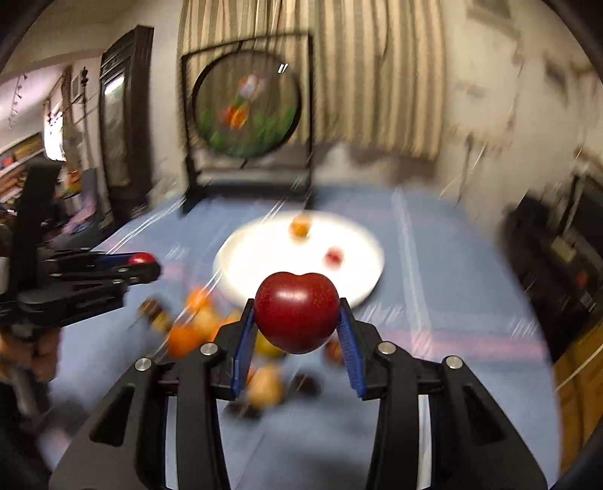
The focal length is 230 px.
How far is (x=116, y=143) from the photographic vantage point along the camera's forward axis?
3.854ft

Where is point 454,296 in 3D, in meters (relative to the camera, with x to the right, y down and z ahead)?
(0.233, 0.075, 0.284)

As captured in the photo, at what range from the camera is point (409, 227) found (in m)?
0.455

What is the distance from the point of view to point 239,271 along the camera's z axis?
0.354 m

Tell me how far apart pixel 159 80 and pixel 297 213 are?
4.927ft

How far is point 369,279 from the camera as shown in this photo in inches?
12.35

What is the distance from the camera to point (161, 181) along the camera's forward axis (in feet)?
4.673

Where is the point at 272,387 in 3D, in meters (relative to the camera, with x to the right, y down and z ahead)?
(-0.023, 0.125, 0.178)

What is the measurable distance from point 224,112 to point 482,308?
26.14 inches

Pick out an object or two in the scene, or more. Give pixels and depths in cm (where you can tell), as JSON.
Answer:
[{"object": "white plate", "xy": [260, 276]}, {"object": "dark red apple", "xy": [297, 312], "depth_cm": 9.5}, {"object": "tomato", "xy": [142, 258], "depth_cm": 19.1}]

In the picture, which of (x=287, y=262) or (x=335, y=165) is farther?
(x=335, y=165)

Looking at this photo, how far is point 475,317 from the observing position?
0.797 feet

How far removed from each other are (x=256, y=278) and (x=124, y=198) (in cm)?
167.3

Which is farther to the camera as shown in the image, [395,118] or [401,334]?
[395,118]

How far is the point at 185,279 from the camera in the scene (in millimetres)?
337

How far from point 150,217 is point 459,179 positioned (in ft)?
4.252

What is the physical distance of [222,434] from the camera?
0.155 meters

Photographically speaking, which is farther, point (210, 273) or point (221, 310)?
point (210, 273)
